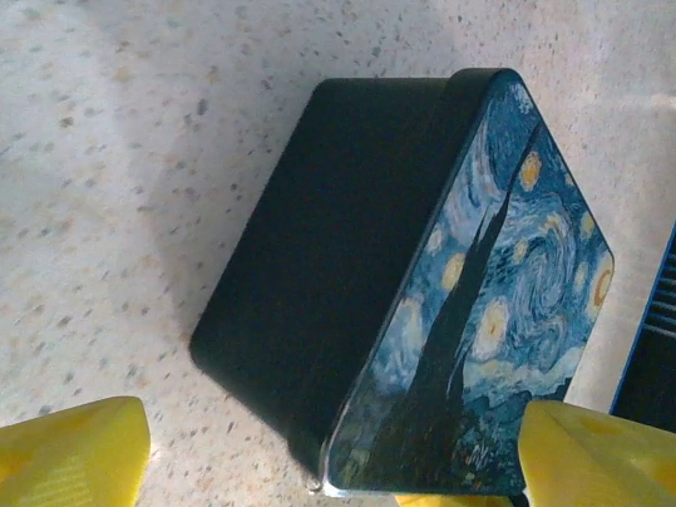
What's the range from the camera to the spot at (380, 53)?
20.5 centimetres

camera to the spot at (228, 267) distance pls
17.6 centimetres

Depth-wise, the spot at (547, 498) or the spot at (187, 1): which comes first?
the spot at (547, 498)

